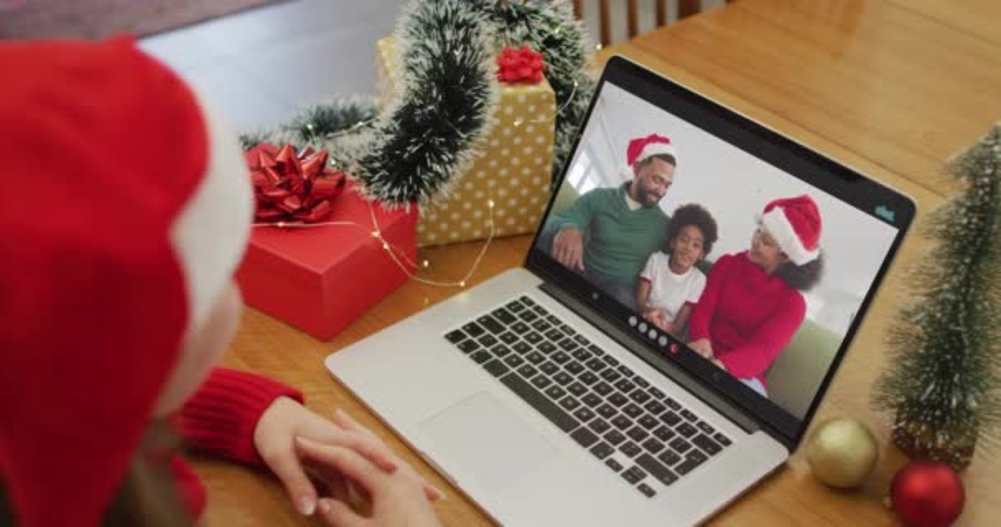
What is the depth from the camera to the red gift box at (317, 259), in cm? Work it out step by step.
Opposite edges: (252, 230), (402, 284)
Actual span parallel to the image plane ≈ 14.9 cm
Span in pixels = sqrt((402 - 252)^2 + (284 - 230)^2) = 159 px
Focal length ≈ 1050 px
Distance = focal length * actual span / span in pixels = 1050 * 14.9 / 159 = 98.4 cm
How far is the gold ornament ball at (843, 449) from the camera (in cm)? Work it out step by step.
Opposite edges: (807, 453), (879, 453)
Actual span parallel to the image plane ≈ 5.7 cm
Span in pixels = 879 - 807 = 72 px
Distance = focal length * actual span / span in pixels = 1050 * 5.7 / 72 = 83.1 cm
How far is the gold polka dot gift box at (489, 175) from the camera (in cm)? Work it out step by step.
Opposite edges: (381, 39), (534, 230)
Actual span parallel to the image plane ≈ 25.2 cm
Span in pixels = sqrt((534 - 381)^2 + (230 - 39)^2) = 245 px
Distance = focal length * actual span / span in pixels = 1050 * 25.2 / 245 = 108.0 cm
